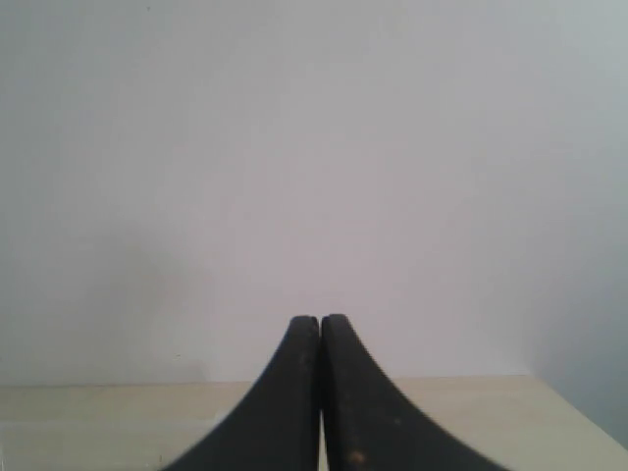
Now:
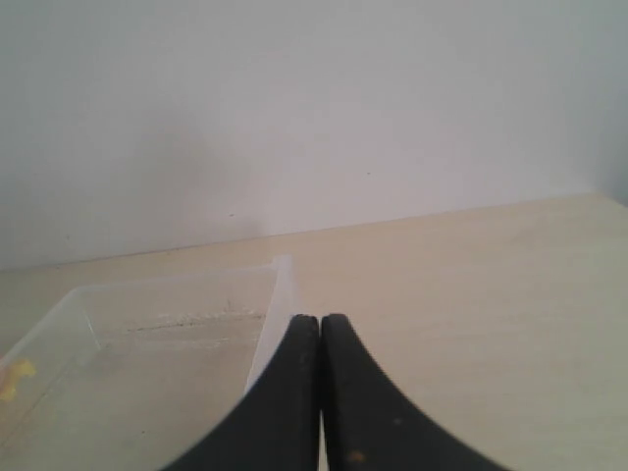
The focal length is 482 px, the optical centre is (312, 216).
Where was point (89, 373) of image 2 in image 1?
out of view
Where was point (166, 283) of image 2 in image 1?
[98, 429]
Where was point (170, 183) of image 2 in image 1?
[122, 315]
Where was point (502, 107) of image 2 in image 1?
[448, 284]
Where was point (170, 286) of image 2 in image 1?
[101, 433]
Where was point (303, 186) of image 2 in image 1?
[256, 335]
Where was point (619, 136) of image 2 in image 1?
[551, 325]
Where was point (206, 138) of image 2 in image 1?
[169, 277]
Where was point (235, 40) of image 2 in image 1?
[214, 193]
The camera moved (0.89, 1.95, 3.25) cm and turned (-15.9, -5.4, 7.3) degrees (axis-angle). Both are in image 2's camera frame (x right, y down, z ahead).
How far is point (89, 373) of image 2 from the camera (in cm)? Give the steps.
Same point in image 1: out of view, so can't triangulate
Depth: about 46.7 cm
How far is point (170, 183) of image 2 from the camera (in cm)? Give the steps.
Same point in image 1: (122, 315)
Lens distortion: small
Without the rotation = (122, 315) rotated by (15.9, 5.4, -7.3) degrees = (182, 198)
Parallax in y = 198 - 183 = 15 px
Pixels from centre = 198 - 216 = -18 px
Depth = (focal length * move down - pixels from centre * move ahead) / parallax = (482 * 1.95 - (-18) * 3.25) / 15 = (939.9 - (-58.5)) / 15 = 998.4 / 15 = 66.6 cm
